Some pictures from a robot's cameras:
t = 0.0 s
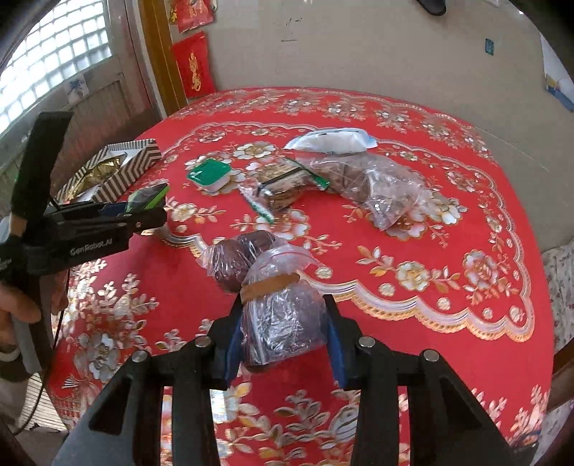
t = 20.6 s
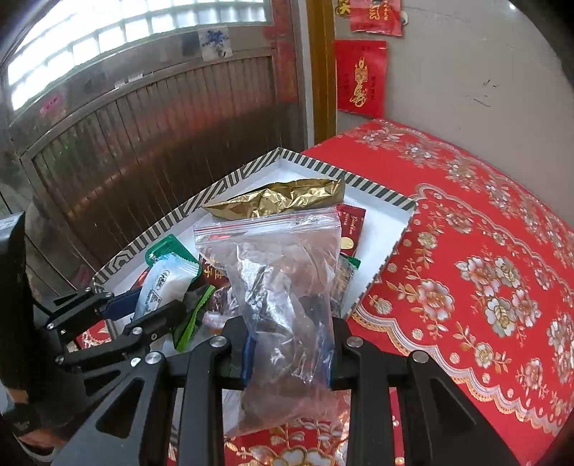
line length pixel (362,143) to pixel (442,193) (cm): 20
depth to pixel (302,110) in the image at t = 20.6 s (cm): 61
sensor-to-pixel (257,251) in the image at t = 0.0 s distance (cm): 11
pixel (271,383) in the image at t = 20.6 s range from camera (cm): 8
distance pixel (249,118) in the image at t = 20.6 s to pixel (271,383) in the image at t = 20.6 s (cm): 57
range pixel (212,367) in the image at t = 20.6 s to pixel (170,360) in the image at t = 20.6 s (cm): 2
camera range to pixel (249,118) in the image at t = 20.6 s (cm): 50
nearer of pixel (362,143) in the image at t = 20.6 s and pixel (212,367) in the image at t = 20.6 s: pixel (212,367) in the image at t = 20.6 s
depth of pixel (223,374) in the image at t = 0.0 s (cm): 6
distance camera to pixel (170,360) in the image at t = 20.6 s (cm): 7
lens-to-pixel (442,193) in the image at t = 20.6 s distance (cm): 29
